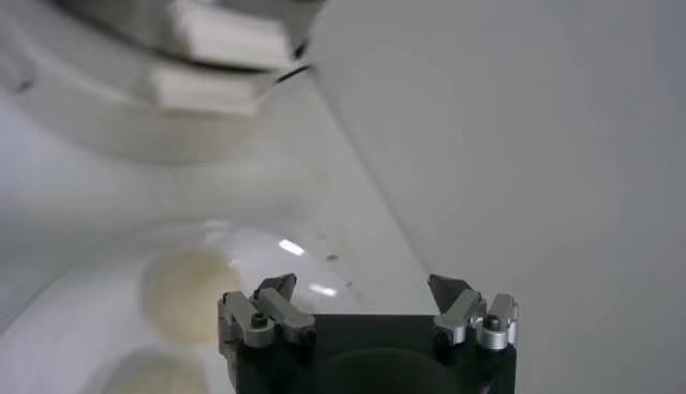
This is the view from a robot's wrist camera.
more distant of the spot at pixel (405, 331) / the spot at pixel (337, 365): the spot at pixel (405, 331)
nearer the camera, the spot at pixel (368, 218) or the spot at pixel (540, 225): the spot at pixel (540, 225)
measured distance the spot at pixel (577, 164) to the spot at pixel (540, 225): 7.7 centimetres
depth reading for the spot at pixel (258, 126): 47.0 centimetres
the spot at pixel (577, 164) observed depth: 36.7 centimetres
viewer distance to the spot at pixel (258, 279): 35.3 centimetres
